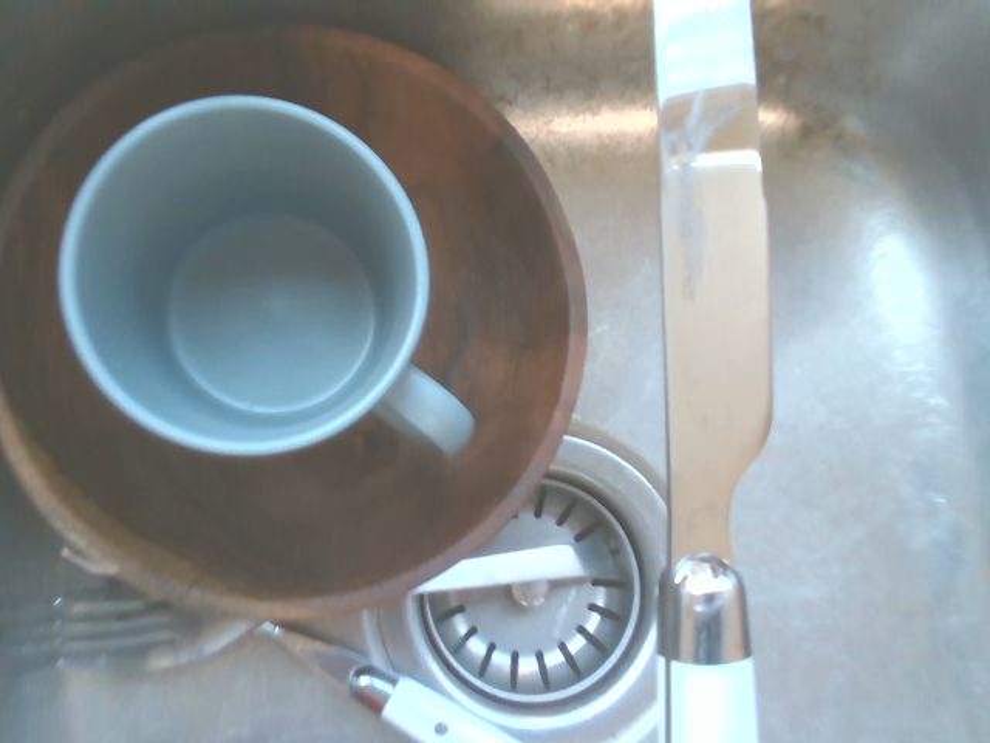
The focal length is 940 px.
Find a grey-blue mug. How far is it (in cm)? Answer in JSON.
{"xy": [249, 279], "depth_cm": 29.4}
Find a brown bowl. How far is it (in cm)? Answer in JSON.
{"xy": [497, 418], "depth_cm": 31.2}
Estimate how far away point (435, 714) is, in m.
0.32
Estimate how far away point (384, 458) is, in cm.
31.8
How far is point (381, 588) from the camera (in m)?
0.27
